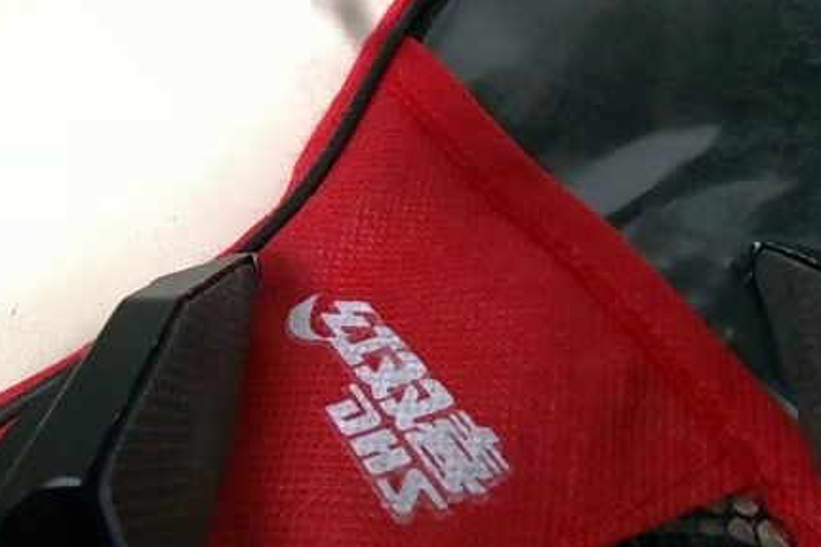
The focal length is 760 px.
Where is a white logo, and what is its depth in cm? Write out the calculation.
Location: (421, 450)
Edge pixels: (339, 433), (432, 376)
Apparent size = sqrt((432 - 339)^2 + (433 - 376)^2) = 109 px
True size: about 1.3 cm
Depth = focal length * true size / apparent size = 760 * 1.3 / 109 = 9.1 cm
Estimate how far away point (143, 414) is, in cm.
6.6
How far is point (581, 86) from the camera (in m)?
0.123
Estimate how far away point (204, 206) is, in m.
0.132
